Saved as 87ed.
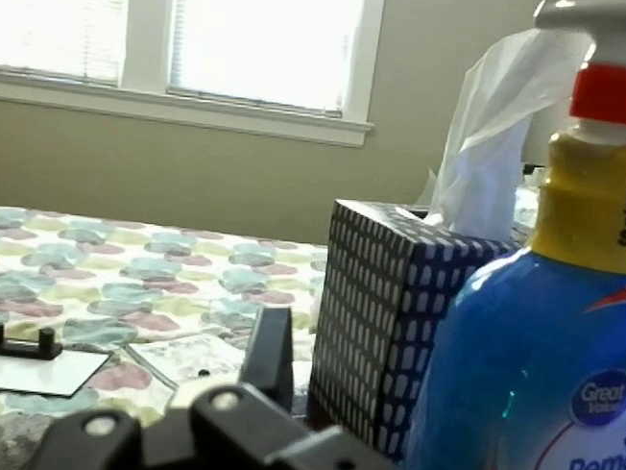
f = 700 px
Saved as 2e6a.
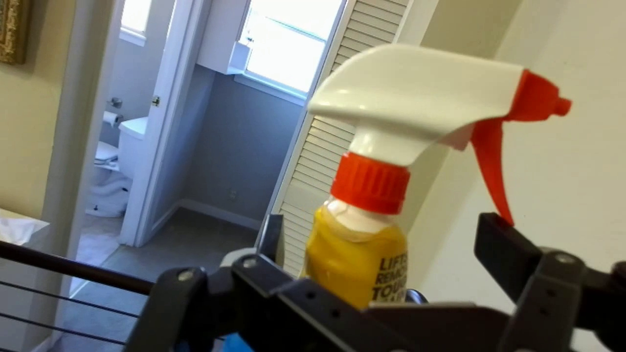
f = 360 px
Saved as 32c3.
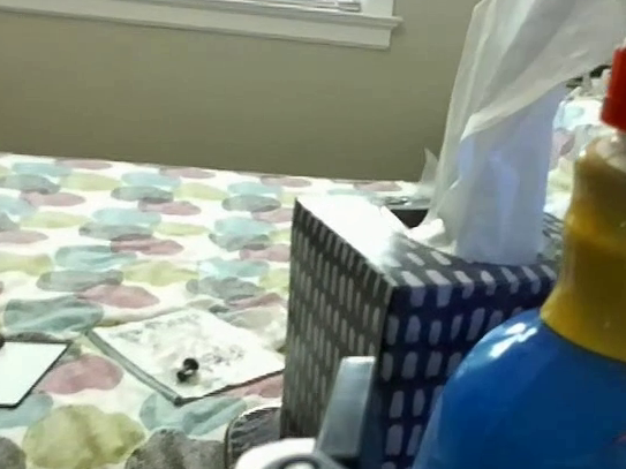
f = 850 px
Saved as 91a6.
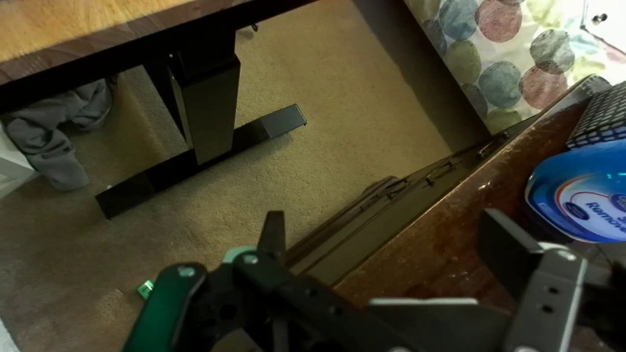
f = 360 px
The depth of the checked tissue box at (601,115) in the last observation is 0.45 m.
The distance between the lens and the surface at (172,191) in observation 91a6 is 1.07 m.
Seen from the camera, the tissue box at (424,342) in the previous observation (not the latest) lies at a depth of 0.30 m.
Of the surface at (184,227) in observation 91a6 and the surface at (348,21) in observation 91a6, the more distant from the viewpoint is the surface at (348,21) in observation 91a6.
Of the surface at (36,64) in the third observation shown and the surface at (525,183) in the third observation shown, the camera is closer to the surface at (525,183) in the third observation shown.
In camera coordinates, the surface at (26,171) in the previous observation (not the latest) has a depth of 2.21 m.
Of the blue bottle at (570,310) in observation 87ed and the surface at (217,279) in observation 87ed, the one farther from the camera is the surface at (217,279) in observation 87ed.
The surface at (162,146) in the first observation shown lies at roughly 3.03 m from the camera.
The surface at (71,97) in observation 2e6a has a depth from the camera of 1.05 m.
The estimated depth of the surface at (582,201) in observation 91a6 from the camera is 0.38 m.
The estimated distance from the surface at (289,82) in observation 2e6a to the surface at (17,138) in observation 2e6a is 1.80 m.
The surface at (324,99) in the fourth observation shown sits 1.27 m from the camera.
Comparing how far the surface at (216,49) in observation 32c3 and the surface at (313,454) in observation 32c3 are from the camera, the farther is the surface at (216,49) in observation 32c3.
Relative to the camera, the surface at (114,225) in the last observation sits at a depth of 1.02 m.
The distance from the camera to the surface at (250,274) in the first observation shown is 2.01 m.
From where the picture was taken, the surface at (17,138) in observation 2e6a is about 1.02 m away.
